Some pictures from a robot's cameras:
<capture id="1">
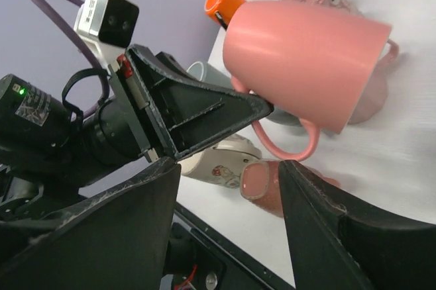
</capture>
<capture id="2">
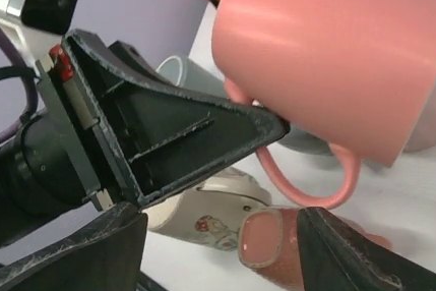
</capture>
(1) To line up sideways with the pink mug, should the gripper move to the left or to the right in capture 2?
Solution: right
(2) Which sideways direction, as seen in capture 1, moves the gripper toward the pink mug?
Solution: right
